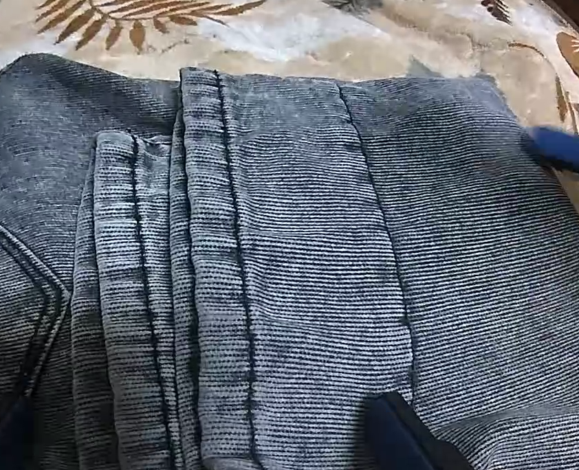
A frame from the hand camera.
<question>how far away is the pants near (129, 288) from the camera in this shot</question>
<answer>Roughly 111 millimetres</answer>
<question>Where along the depth axis is pixel (282, 359), counting from the camera?</question>
<answer>Roughly 106 millimetres</answer>
<question>How far away from the viewer does pixel (3, 82) sit?</question>
<answer>Roughly 159 millimetres</answer>
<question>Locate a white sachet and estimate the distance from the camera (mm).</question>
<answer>I can't find the white sachet in this picture.</answer>
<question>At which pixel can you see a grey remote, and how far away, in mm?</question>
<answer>I don't see a grey remote.</answer>
